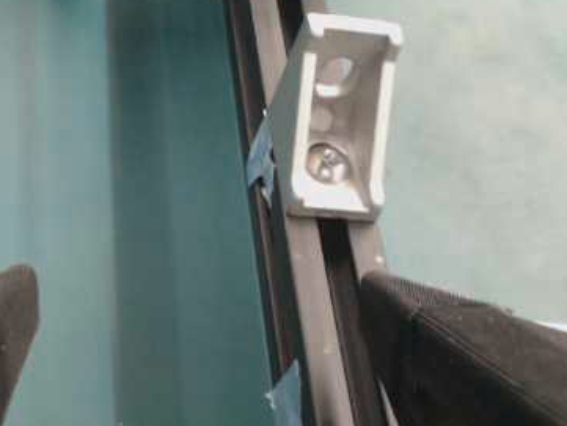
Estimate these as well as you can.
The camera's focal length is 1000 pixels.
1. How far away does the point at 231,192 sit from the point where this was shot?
About 245 millimetres
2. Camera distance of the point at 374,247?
About 197 millimetres
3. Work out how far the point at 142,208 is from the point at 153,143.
About 21 millimetres
